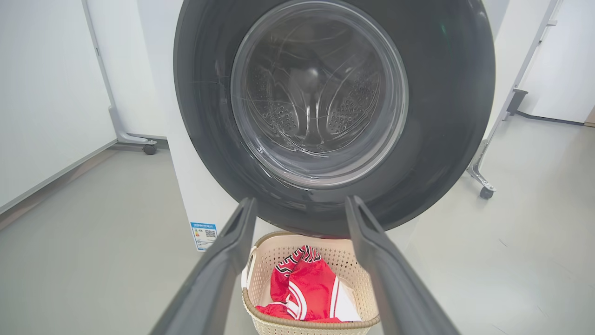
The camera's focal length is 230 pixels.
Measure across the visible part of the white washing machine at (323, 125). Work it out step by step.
Real size ≈ 45.6 cm
Opposite edges: (168, 125), (485, 125)
Apparent size = 485 - 168 = 317 px
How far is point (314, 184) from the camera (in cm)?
41.0
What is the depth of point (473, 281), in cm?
59.2
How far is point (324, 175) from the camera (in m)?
0.418
